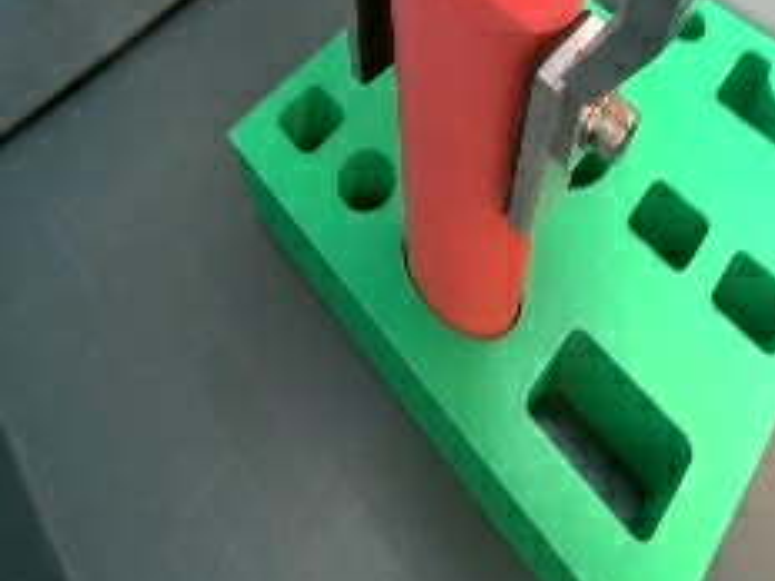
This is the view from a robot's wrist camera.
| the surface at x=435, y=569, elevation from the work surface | 0.0 cm. |
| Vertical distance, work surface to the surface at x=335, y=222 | 4.8 cm. |
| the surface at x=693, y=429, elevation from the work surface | 4.8 cm. |
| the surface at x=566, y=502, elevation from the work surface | 4.8 cm. |
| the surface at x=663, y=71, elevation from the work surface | 4.9 cm. |
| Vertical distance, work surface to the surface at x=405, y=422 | 0.0 cm. |
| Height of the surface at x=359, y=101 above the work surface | 4.9 cm. |
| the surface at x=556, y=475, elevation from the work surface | 4.8 cm. |
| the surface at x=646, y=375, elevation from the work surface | 4.8 cm. |
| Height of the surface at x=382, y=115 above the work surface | 4.8 cm. |
